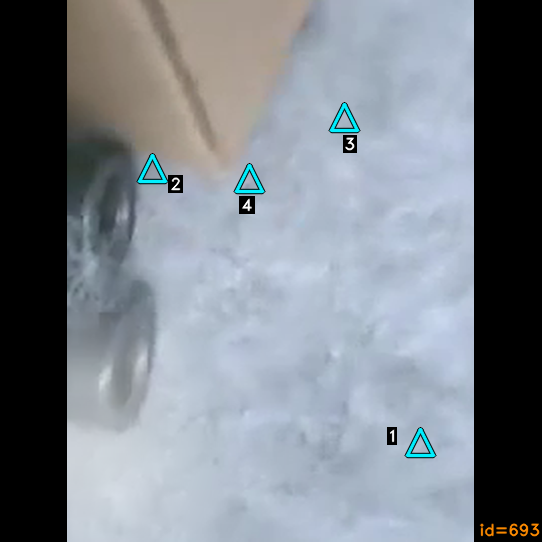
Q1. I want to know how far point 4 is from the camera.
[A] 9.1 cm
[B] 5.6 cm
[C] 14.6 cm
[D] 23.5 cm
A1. C

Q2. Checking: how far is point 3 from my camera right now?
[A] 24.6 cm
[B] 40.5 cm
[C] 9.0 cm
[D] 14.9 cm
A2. D

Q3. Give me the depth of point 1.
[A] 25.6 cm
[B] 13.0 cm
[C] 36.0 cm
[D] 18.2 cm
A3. B

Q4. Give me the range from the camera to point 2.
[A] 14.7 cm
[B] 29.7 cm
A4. A

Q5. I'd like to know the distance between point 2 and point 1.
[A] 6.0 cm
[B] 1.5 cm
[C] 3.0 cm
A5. A

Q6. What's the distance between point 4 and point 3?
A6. 1.8 cm

